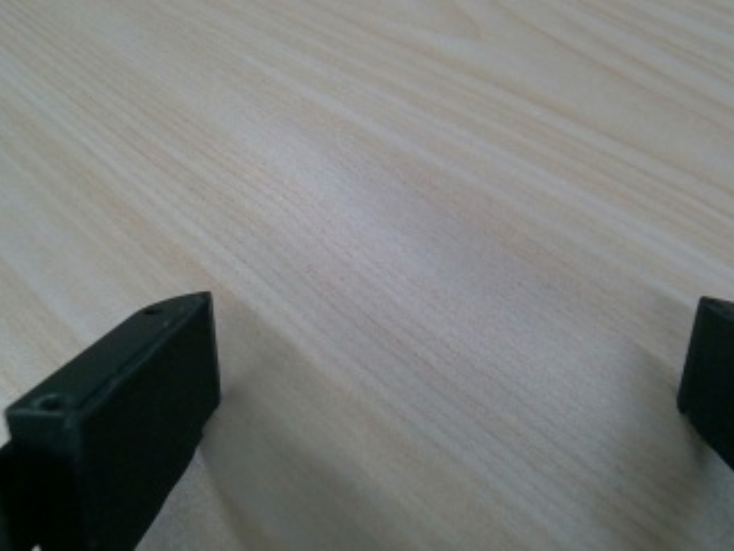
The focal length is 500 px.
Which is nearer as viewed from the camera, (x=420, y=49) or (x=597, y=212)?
(x=597, y=212)

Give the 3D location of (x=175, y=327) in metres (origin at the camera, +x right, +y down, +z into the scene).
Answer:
(-0.026, 0.007, 0.070)

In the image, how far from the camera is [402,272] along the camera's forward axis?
112 millimetres

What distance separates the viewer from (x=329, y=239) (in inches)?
4.64

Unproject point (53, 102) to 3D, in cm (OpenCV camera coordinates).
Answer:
(-8.7, -4.9, 14.5)

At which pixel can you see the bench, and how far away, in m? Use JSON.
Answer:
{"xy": [464, 173], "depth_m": 0.124}

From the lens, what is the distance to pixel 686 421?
0.09 metres

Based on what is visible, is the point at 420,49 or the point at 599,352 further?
the point at 420,49

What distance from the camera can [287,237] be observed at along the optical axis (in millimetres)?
119

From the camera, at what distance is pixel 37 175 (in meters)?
0.13

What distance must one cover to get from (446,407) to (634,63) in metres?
0.11

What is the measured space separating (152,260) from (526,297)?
3.37 inches

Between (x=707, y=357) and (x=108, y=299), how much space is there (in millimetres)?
119

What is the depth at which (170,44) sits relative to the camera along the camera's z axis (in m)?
0.15

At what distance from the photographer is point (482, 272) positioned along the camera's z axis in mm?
111

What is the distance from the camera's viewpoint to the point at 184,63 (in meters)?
0.15

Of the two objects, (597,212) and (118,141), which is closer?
(597,212)

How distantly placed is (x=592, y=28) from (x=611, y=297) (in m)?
0.09
